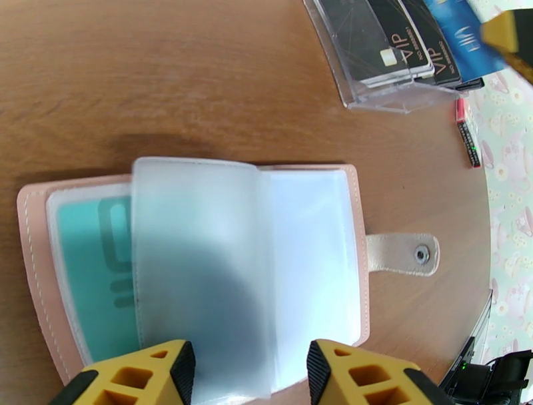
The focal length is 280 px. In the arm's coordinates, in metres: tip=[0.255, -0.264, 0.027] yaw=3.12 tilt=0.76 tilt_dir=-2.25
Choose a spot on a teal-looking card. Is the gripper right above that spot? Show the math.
Teal-looking card: pixel (90, 279)
Where the gripper would land: (244, 336)
Gap right in the picture ≈ -0.057 m
Gap up in the picture ≈ 0.024 m
Picture right, in the arm's axes = (cos(yaw), sin(yaw)) = (cos(3.12), sin(3.12)) = (-1.000, 0.022)
Picture up, in the arm's axes = (-sin(yaw), cos(yaw)) = (-0.022, -1.000)
Move = gap right * picture right + gap up * picture up = -0.057 * (-1.000, 0.022) + 0.024 * (-0.022, -1.000) = (0.056, -0.025) m
Goal = tip + move = (0.255, -0.264) + (0.056, -0.025) = (0.311, -0.289) m
Length of the move = sqrt(0.056^2 + (-0.025)^2) = 0.061 m
Lined up (within 0.02 m)? 0.061 >= 0.02, so no
